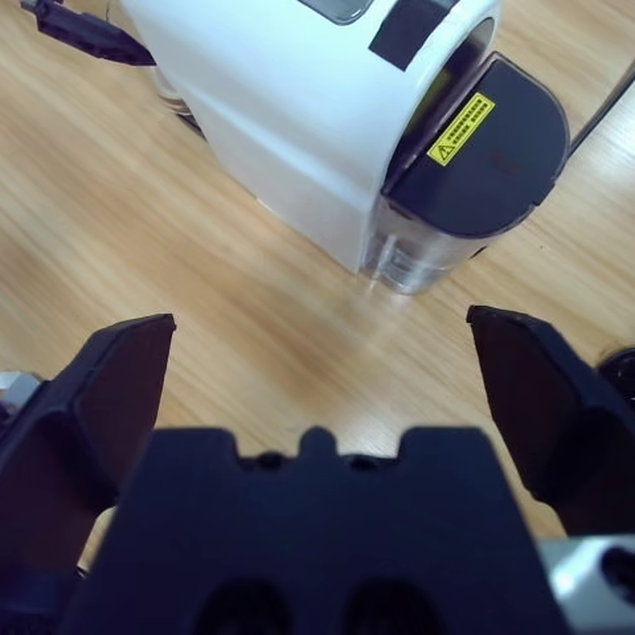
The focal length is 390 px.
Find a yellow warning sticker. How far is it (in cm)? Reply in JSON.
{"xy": [478, 109], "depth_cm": 21.4}
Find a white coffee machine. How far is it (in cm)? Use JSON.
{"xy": [322, 99], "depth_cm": 19.0}
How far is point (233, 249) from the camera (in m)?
0.387
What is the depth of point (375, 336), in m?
0.372
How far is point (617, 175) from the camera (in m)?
0.376
